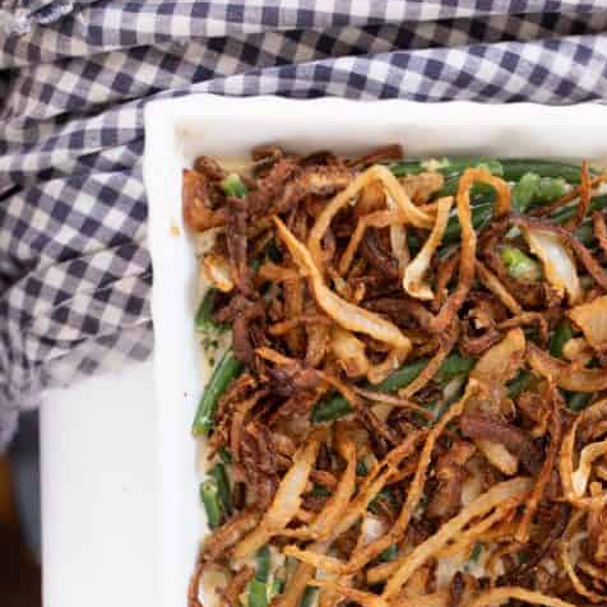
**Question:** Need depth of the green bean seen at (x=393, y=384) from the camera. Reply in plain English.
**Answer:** The range from the camera to the green bean seen at (x=393, y=384) is 74.5 centimetres.

